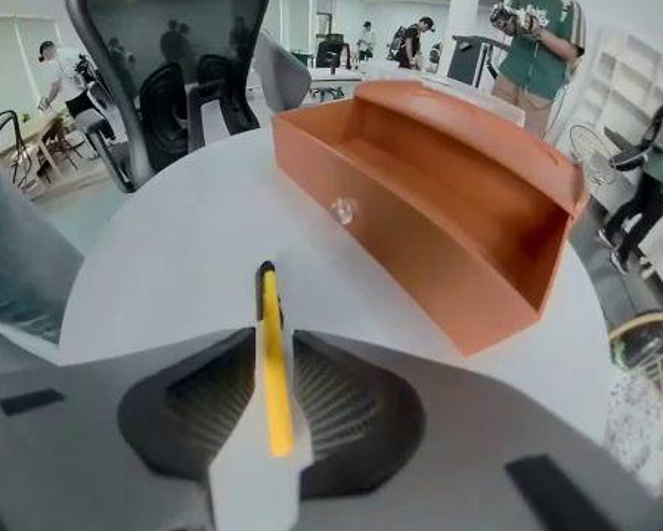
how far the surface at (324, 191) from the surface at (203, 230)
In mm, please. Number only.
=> 110
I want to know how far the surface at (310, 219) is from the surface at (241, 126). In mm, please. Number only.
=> 662
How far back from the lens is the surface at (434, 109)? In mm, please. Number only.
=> 197
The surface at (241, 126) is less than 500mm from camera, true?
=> No.
